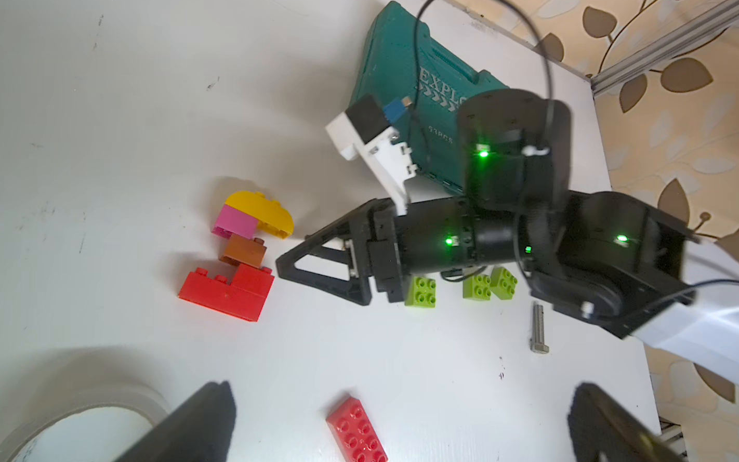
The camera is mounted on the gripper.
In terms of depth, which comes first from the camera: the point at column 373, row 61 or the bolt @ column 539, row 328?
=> point at column 373, row 61
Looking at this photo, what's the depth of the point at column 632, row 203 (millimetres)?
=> 224
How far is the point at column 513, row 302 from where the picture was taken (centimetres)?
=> 50.0
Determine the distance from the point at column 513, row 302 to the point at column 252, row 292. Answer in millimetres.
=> 366
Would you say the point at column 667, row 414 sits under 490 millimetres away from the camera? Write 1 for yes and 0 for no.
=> 0
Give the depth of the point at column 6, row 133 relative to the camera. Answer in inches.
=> 11.2
